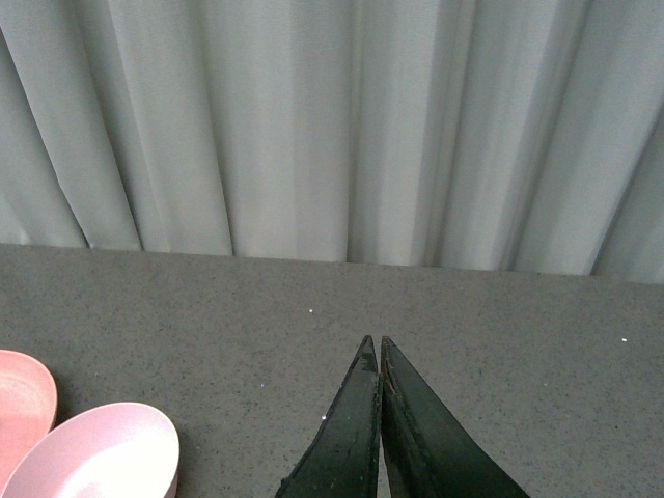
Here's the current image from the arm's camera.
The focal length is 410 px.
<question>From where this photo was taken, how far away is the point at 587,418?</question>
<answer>About 40.0 cm</answer>
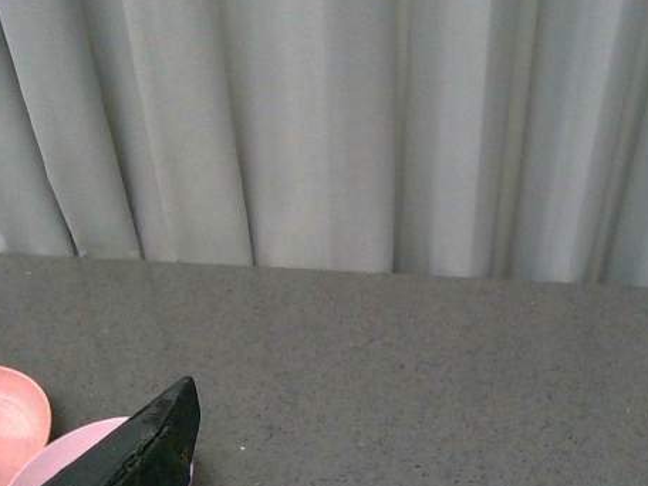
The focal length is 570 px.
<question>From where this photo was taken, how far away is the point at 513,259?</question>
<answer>About 70.0 cm</answer>
